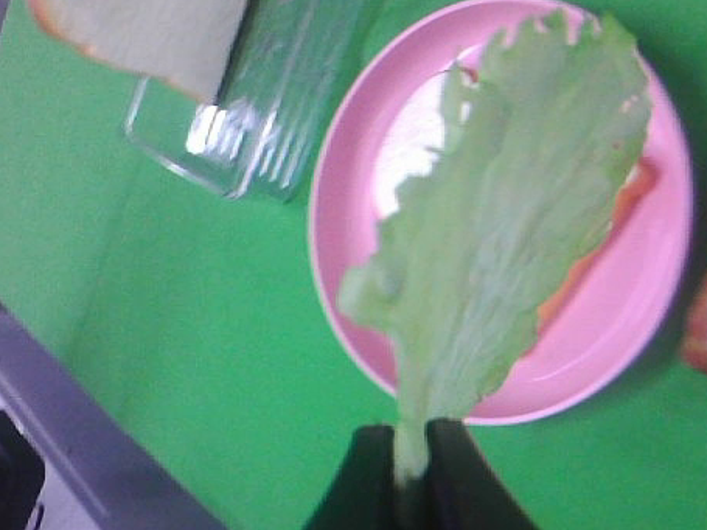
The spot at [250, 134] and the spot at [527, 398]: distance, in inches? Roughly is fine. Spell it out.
eleven inches
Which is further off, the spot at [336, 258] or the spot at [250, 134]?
the spot at [250, 134]
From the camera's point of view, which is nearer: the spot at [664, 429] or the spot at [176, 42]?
the spot at [664, 429]
